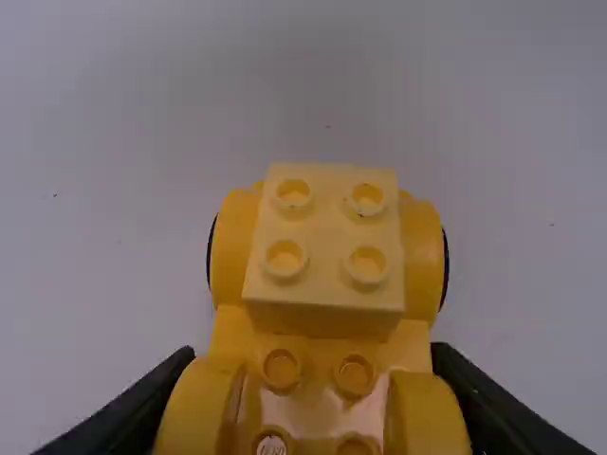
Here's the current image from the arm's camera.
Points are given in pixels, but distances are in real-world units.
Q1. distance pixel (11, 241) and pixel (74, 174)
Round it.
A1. I'd say 3 centimeters.

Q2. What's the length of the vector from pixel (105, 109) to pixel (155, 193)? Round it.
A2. I get 5 centimeters.

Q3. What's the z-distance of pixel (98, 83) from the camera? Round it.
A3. It's about 17 centimeters away.

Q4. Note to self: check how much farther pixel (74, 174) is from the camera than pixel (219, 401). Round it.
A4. 7 centimeters farther.

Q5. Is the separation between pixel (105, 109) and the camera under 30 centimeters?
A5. Yes

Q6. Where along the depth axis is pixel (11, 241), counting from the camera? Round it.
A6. About 12 centimeters from the camera.

